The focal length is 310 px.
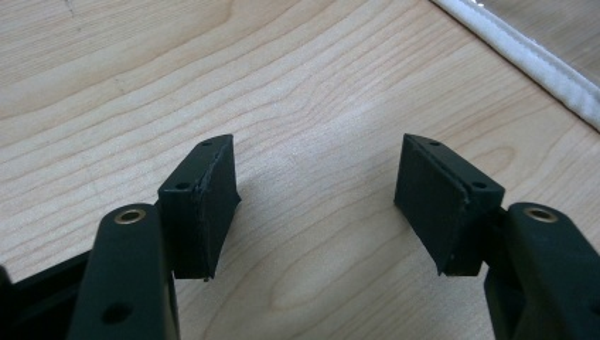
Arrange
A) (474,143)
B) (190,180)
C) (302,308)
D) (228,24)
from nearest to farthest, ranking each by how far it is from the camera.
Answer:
1. (190,180)
2. (302,308)
3. (474,143)
4. (228,24)

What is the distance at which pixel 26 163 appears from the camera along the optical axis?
0.112m

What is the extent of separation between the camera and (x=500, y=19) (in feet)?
0.469

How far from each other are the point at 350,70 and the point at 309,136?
3.9 centimetres

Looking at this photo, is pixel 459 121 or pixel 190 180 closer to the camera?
pixel 190 180

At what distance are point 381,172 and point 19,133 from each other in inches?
5.46

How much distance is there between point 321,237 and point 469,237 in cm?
4.5

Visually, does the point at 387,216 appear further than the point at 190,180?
Yes

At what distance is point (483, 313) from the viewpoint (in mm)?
92

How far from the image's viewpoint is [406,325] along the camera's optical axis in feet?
0.296

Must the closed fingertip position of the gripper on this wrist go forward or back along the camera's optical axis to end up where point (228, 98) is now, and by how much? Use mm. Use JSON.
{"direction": "forward", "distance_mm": 18}

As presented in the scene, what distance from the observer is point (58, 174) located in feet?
0.361

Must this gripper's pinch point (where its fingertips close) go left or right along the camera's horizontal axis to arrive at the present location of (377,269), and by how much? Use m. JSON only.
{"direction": "right", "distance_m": 0.020}

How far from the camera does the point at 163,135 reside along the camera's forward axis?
118mm

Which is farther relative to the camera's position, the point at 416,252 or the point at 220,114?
the point at 220,114

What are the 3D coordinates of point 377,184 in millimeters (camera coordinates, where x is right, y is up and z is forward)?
(28, -5, 110)

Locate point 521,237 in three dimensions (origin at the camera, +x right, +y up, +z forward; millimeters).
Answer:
(44, -13, 61)

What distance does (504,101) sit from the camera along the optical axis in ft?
0.419

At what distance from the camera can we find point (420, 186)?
8.5cm

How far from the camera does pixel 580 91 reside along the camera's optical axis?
0.411 ft

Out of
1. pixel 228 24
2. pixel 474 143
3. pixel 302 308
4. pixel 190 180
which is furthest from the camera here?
pixel 228 24

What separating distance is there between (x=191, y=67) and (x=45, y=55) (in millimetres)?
66

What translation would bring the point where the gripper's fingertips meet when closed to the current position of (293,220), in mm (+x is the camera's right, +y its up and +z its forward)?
(-7, -22, -4)

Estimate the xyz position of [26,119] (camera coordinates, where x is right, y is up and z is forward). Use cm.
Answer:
(-10.8, 2.0, 12.0)

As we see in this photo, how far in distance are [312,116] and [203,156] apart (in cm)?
5.3

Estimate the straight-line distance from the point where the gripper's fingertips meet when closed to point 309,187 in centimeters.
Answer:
1.1

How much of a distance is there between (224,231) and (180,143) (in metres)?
0.047
